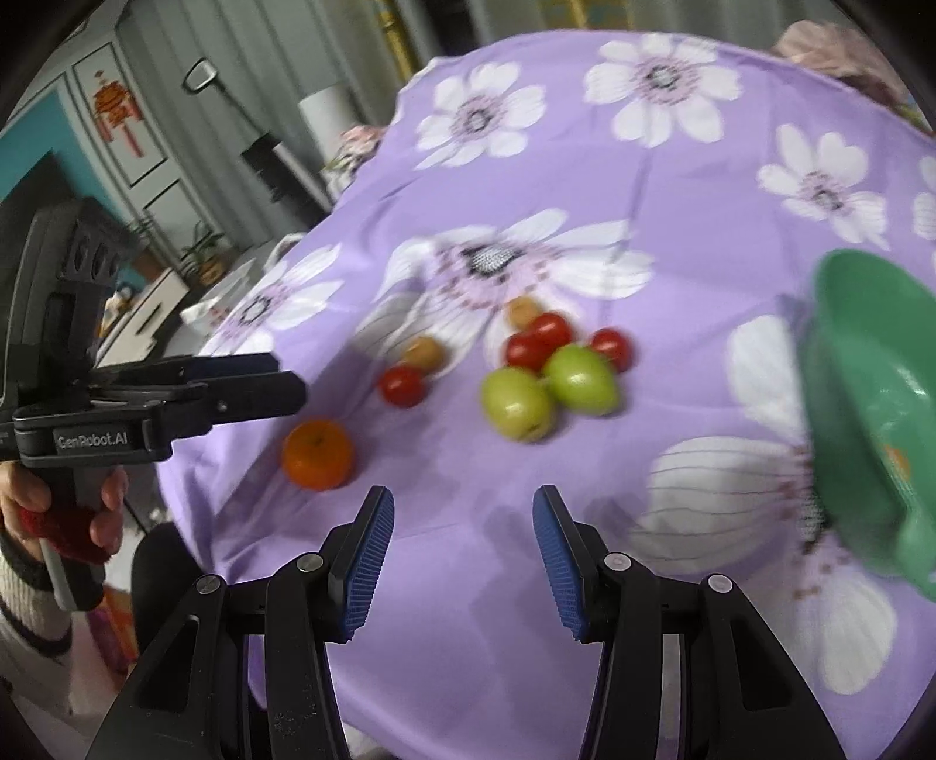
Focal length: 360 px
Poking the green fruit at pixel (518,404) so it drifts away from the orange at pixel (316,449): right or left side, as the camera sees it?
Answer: left
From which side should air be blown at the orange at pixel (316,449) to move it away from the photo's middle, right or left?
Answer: right
